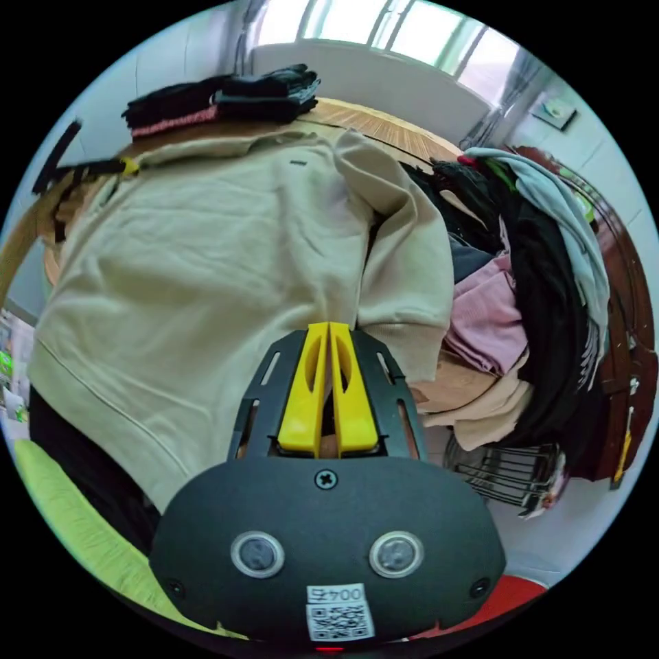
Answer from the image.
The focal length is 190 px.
The actual distance between the surface at [289, 410] and the surface at [496, 369] is close to 10in.
Along the camera's viewing axis, the surface at [496, 369] is 7in out.
Of the surface at [266, 294] and the surface at [289, 410], the more distant from the viewpoint is the surface at [266, 294].
